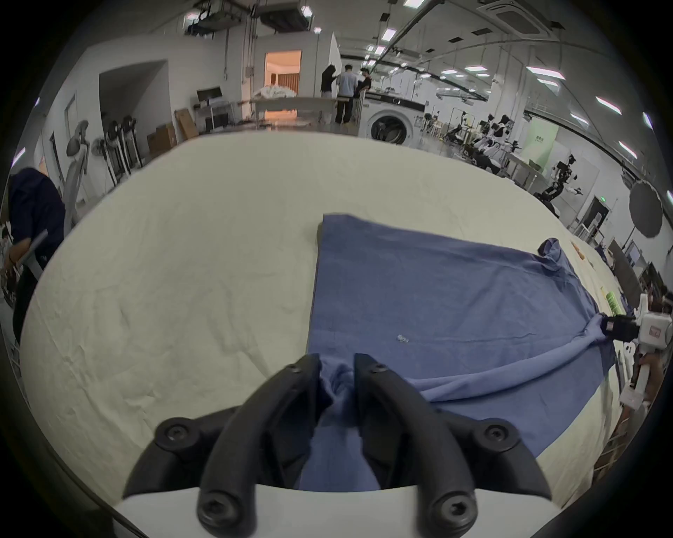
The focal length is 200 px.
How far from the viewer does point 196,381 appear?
120 mm

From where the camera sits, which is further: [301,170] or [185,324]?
[301,170]

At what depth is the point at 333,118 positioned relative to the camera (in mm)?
4204

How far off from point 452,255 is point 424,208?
0.142 metres

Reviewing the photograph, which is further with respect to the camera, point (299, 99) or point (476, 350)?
point (299, 99)

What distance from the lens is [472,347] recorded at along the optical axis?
0.527 ft

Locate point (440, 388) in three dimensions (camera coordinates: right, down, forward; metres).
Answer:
(0.088, 0.101, 0.135)

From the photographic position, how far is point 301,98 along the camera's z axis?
1282mm

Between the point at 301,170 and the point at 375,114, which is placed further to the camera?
the point at 375,114

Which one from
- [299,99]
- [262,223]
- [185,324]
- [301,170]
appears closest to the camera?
[185,324]

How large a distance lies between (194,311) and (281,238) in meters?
0.133

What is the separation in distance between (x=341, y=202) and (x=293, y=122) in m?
5.823

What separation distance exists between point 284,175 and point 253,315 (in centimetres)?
31.2

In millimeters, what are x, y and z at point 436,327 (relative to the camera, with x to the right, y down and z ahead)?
(96, 57, 172)

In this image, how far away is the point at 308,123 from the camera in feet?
14.165

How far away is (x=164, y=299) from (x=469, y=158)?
19.752 feet

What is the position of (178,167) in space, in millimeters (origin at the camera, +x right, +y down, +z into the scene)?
(-465, -299, 411)

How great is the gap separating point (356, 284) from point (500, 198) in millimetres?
679

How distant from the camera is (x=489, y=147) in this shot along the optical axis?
314.5cm

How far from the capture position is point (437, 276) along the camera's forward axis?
0.210 metres

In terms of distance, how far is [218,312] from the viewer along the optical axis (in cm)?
16.4

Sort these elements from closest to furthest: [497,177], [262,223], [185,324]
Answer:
[185,324] < [262,223] < [497,177]

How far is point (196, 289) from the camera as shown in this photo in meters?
0.177
